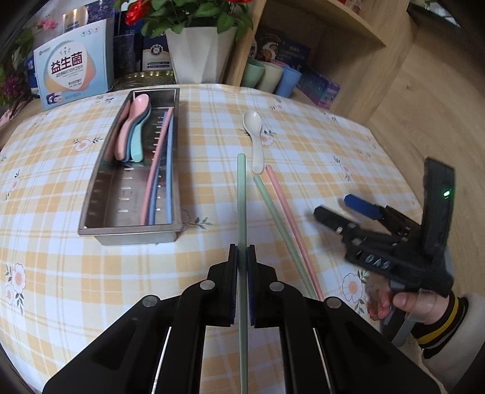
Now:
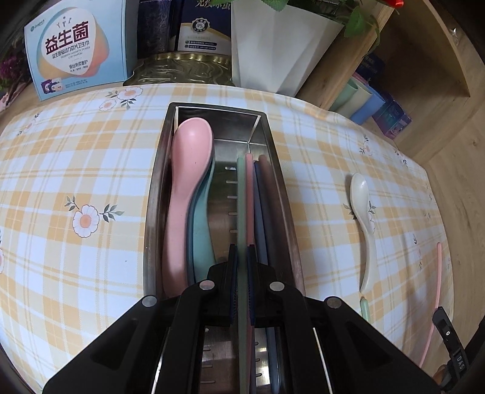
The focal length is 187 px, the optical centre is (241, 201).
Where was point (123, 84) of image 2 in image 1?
[106, 93]
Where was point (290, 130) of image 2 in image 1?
[205, 100]
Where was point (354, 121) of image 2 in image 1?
[276, 94]
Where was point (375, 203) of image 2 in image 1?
[277, 131]
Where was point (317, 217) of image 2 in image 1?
[213, 133]
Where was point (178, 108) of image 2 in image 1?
[134, 92]
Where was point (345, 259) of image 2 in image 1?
[235, 152]
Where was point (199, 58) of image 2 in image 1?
[157, 74]
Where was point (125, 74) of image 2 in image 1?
[106, 88]
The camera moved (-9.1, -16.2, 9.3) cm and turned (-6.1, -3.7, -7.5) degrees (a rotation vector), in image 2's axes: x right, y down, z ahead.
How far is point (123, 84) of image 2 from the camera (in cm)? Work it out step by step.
Match in image 1: (106, 93)
Lens distortion: too large to triangulate
Estimated depth ≈ 23.7 cm
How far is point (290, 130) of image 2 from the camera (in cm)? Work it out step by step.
Match in image 1: (205, 100)
Lens distortion: too large to triangulate
Estimated depth ≈ 23.6 cm
